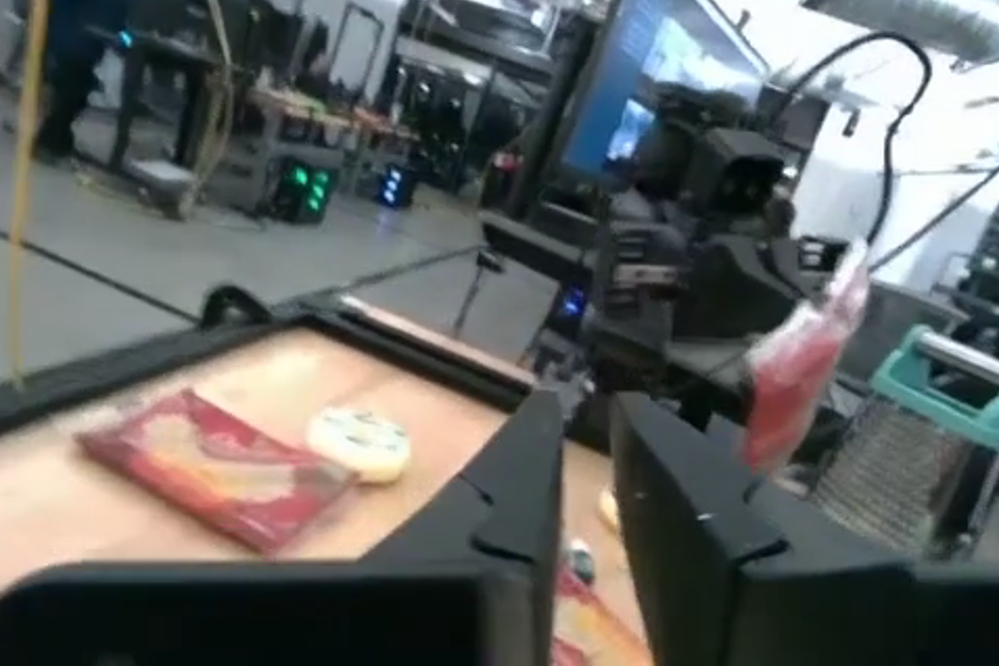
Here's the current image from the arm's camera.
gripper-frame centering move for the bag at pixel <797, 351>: right: 11.5 cm and down: 7.3 cm
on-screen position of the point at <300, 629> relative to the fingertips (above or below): below
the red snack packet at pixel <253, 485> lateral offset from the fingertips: left: 18.9 cm
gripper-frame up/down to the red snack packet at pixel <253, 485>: down: 21.5 cm
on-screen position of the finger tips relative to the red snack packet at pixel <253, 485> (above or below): above
